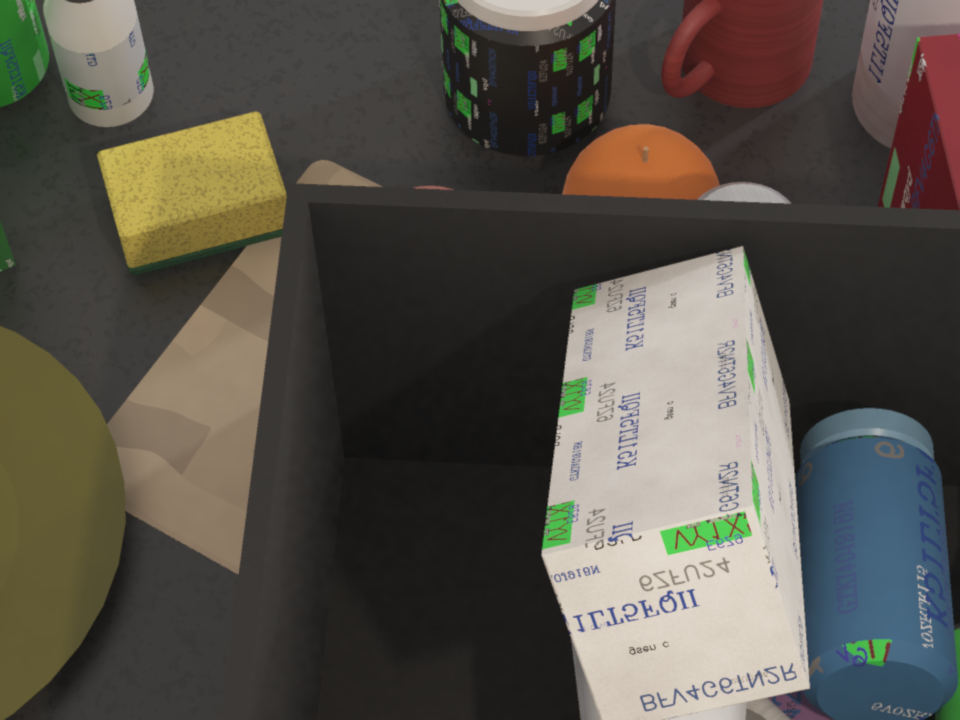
Question: From the camera, how far is the sponge located at (194, 192), in centimetres?
Answer: That's 114.8 cm.

Question: The box located at (676, 496) — depth, in centimetres?
Answer: I'd estimate 75.1 cm.

Question: For the jar located at (874, 568) and the mug located at (742, 50), which is farther from the camera?
Answer: The mug lies farther out.

